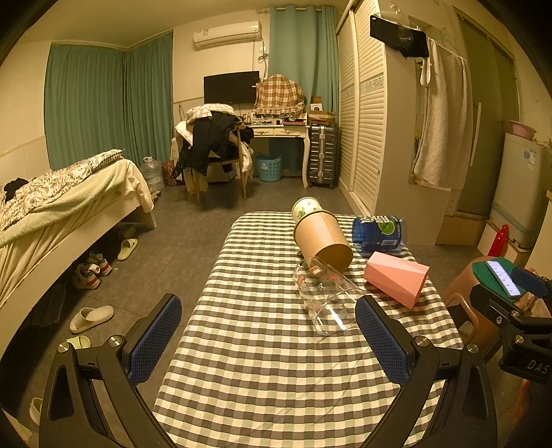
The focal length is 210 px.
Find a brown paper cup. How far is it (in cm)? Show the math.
Pixel: (319, 237)
Edge pixels: (302, 254), (343, 234)
Apparent size = sqrt((343 - 302)^2 + (254 - 234)^2) = 46 px
Real size ≈ 7.3 cm
Distance = focal length * real size / apparent size = 210 * 7.3 / 46 = 33.3 cm
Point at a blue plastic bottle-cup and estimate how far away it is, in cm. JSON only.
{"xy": [384, 232], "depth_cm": 37.1}
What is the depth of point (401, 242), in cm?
38.8
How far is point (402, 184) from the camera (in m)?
1.118
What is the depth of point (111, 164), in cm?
103.4
